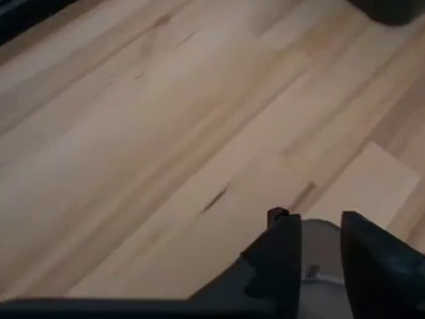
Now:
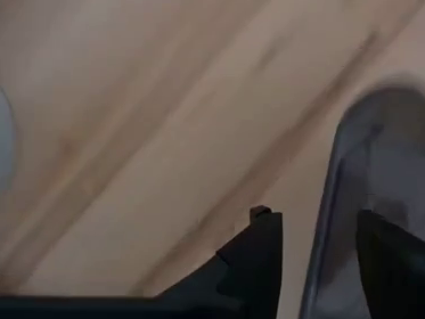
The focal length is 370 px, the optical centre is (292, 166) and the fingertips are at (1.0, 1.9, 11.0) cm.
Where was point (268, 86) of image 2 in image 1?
[214, 223]
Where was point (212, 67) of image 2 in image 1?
[161, 206]
